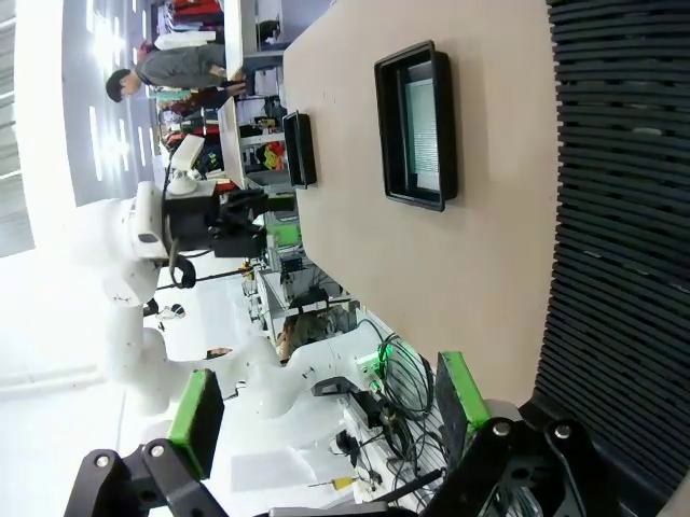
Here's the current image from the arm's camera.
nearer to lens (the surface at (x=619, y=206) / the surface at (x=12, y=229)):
surface at (x=619, y=206)
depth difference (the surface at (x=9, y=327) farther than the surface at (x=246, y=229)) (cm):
275
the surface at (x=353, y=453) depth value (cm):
129
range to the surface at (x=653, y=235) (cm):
20
